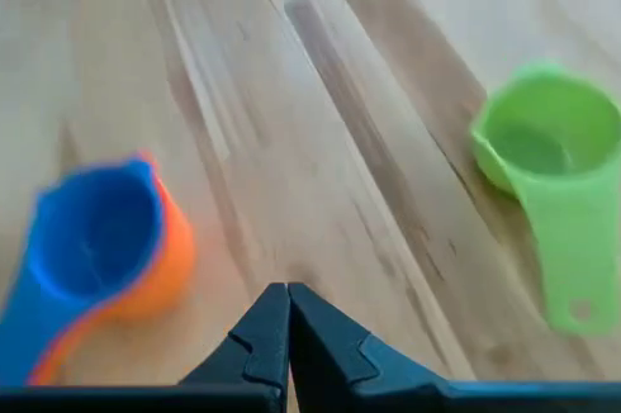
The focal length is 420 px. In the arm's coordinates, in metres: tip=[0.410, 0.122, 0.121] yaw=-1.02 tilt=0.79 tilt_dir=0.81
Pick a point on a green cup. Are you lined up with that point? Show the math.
Green cup: at (548, 151)
Going straight down, the gripper lands at: (331, 353)
Offset right in the image ≈ 0.132 m
Offset up in the image ≈ 0.109 m
Image right, in the arm's axes = (cos(yaw), sin(yaw)) = (cos(-1.02), sin(-1.02)) = (0.523, -0.852)
Image up, in the arm's axes = (-sin(yaw), cos(yaw)) = (0.852, 0.523)
Move = offset right × image right + offset up × image up = 0.132 × (0.523, -0.852) + 0.109 × (0.852, 0.523) = (0.162, -0.055) m
Target = tip + move = (0.410, 0.122) + (0.162, -0.055) = (0.572, 0.067) m
Distance to move = √(0.162² + (-0.055)²) = 0.171 m
Lined up (within 0.02 m)? 0.171 ≥ 0.02, so no
